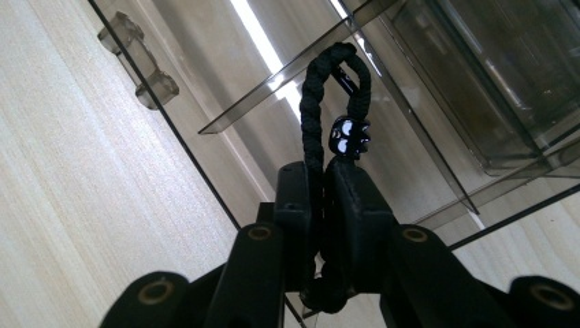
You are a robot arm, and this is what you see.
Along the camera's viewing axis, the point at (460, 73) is 13 centimeters out.
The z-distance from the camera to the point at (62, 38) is 14 centimeters.
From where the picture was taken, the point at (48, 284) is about 14 centimeters away.
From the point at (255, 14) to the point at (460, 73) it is 10 centimeters.
